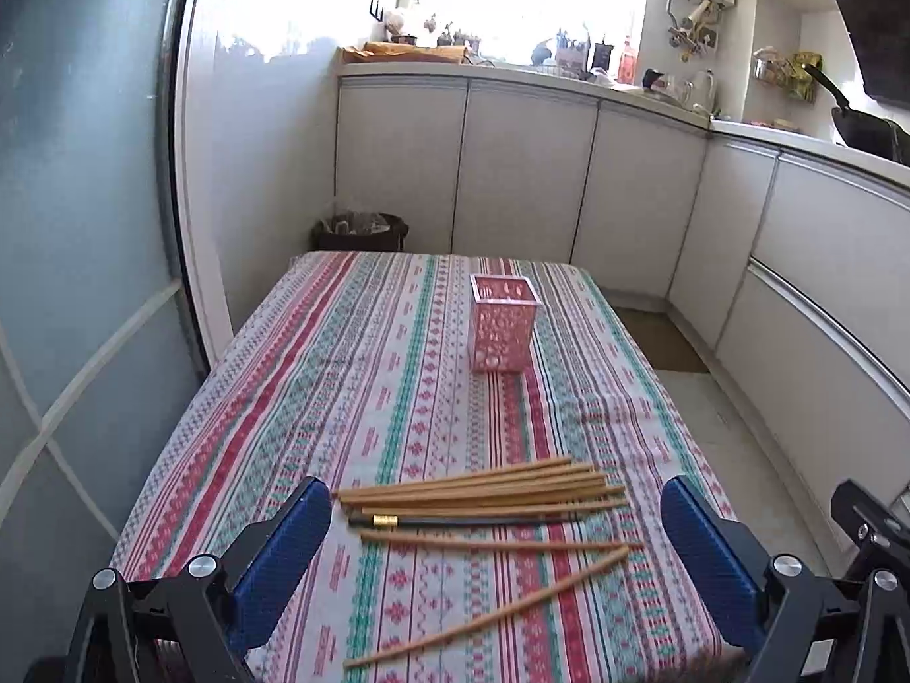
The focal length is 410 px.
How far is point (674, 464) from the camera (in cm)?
40.1
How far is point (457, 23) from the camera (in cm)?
127.2
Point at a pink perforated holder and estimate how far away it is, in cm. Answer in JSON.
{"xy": [501, 323], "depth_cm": 47.1}
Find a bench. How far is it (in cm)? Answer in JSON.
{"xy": [426, 676], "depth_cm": 20.7}
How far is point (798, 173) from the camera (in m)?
0.70
